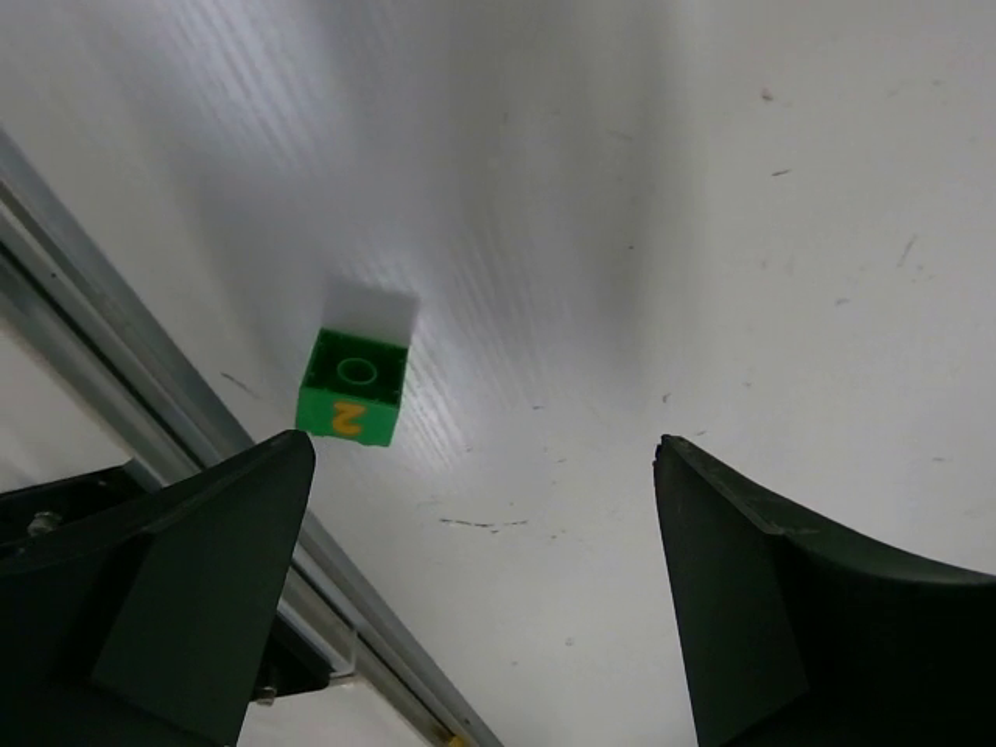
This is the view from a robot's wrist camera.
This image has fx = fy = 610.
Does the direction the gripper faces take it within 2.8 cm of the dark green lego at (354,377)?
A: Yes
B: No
B: No
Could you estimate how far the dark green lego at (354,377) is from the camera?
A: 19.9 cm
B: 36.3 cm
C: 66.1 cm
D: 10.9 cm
A: 19.9 cm
